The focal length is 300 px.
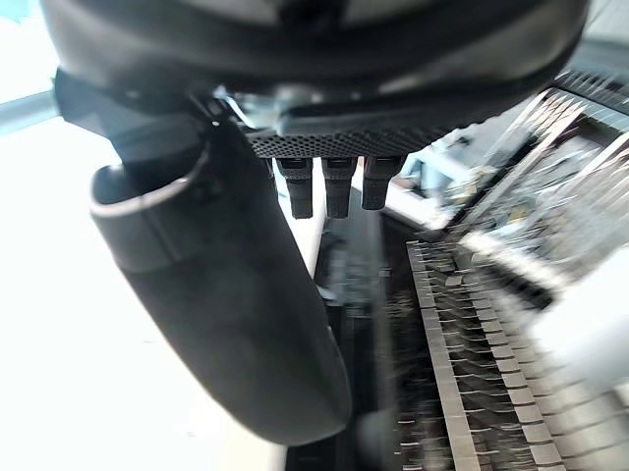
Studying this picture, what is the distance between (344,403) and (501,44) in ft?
0.288

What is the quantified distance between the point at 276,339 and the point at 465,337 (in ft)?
1.444

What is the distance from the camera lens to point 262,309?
0.061 m

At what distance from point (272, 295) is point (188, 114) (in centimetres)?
3.6

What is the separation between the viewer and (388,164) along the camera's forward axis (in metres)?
0.120

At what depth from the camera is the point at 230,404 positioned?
0.070 m

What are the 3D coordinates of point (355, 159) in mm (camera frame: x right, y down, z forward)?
(16, -35, 129)

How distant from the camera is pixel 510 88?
50 millimetres

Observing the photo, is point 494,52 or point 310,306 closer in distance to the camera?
point 494,52

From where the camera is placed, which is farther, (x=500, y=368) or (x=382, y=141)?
(x=500, y=368)

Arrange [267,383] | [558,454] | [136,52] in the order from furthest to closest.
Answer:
[558,454], [267,383], [136,52]

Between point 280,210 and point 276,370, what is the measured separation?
1.43 inches

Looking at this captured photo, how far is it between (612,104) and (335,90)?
1.614 ft

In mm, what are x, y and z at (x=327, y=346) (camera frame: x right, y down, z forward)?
(2, 28, 76)

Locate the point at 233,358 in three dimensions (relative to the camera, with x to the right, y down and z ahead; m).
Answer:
(-0.018, 0.025, 0.063)

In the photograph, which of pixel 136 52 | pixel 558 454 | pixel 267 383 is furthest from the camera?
pixel 558 454

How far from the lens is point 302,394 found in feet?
0.240

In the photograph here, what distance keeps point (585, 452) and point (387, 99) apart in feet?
1.661

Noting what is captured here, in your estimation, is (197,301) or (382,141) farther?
(382,141)

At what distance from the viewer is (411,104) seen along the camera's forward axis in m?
0.051

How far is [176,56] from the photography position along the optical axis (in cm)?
4.1

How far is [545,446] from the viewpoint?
1.082 ft

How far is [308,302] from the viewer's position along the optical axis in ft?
0.223
